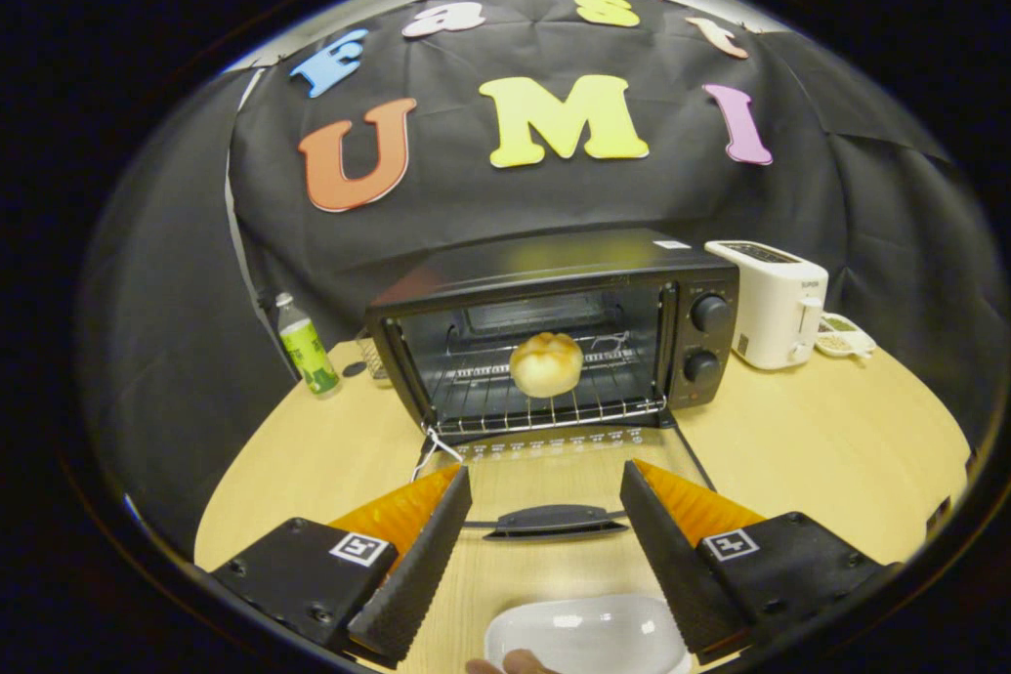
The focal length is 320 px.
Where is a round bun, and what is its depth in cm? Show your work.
Location: (548, 358)
Edges: (512, 376), (582, 352)
Apparent span = sqrt((582 - 512)^2 + (376 - 352)^2) = 74 px
Physical span ≈ 6.7 cm
Depth = focal length * physical span / apparent span = 320 * 6.7 / 74 = 29.0 cm
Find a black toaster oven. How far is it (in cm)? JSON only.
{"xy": [617, 287], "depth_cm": 24.3}
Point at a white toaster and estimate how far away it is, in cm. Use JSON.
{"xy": [782, 292], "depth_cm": 30.2}
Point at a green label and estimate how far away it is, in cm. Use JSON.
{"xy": [300, 338], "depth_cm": 38.5}
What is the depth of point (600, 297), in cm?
47.2
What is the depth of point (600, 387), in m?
0.356
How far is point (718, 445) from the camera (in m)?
0.293
